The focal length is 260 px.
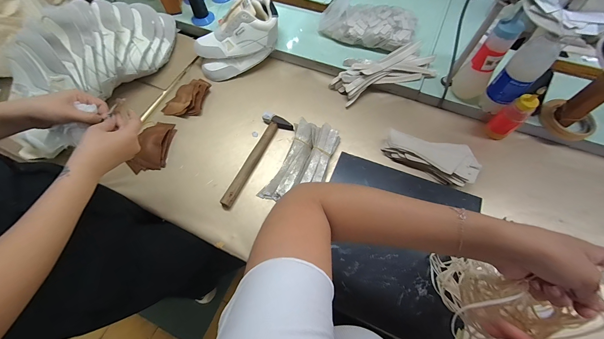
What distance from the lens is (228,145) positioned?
63.8 cm

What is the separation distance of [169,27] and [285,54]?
37.1cm

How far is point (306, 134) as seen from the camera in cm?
60.7

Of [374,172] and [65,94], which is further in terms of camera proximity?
[374,172]

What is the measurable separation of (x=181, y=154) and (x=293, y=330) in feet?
1.869

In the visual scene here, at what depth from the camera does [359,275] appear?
1.551 ft

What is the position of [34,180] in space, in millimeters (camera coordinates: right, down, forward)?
(-363, 15, 348)

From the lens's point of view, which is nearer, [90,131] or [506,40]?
[90,131]

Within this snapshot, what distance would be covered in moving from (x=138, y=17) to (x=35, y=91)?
1.014ft

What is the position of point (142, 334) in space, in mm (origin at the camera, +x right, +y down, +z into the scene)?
(-677, 702, 1089)

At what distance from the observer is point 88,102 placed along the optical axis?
1.424 ft

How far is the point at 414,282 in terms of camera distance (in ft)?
1.517

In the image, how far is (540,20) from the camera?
1.282ft

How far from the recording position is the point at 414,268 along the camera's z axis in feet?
1.544

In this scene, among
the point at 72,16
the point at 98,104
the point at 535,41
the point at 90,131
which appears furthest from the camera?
the point at 72,16

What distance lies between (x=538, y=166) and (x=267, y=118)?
0.633 m

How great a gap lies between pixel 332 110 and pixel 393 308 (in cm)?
45.8

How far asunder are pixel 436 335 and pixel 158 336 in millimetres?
1157

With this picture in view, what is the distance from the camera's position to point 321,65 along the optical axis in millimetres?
703

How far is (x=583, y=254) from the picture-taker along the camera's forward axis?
236 millimetres

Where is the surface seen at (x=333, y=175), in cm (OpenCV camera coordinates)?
(6.9, 1.2, 56.2)

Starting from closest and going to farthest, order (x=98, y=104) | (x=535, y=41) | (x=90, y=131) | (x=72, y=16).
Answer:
(x=90, y=131)
(x=98, y=104)
(x=535, y=41)
(x=72, y=16)

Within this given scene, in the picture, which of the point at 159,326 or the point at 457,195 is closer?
the point at 457,195
